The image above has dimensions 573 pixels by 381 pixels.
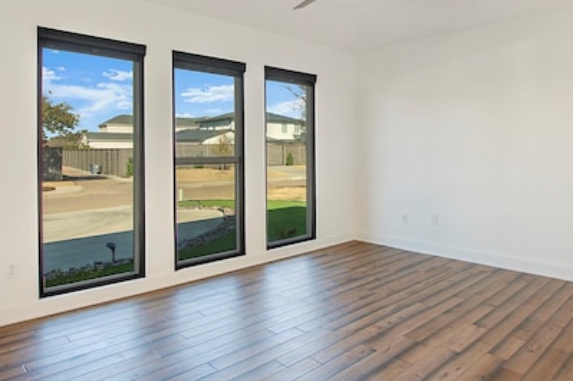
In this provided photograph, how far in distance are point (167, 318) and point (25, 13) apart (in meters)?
2.58

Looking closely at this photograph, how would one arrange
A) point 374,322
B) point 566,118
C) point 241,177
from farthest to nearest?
point 241,177, point 566,118, point 374,322

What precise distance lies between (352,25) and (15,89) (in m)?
3.19

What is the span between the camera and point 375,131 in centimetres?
566

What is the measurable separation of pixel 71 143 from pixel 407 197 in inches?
146

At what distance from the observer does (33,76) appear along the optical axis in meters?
3.54

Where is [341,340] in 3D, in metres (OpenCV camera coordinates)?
(0.39, 1.00, 2.96)

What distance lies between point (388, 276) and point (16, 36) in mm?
3789

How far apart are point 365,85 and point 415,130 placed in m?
1.06

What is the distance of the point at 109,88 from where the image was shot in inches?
159

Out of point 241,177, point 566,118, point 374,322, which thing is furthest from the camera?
point 241,177

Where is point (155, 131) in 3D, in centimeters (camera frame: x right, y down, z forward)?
(-121, -58, 420)

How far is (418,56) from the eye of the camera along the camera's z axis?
5056 mm

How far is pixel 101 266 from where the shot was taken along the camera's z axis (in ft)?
13.7

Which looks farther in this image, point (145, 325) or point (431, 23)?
point (431, 23)

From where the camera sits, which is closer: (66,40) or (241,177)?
(66,40)

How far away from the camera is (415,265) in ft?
15.3

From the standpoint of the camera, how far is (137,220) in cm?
423

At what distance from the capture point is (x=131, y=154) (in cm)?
418

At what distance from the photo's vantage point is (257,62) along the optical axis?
15.8 ft

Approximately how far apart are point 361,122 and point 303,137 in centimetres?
91

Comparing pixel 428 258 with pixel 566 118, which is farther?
pixel 428 258

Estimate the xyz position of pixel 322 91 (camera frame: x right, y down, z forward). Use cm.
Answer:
(50, -133, 554)
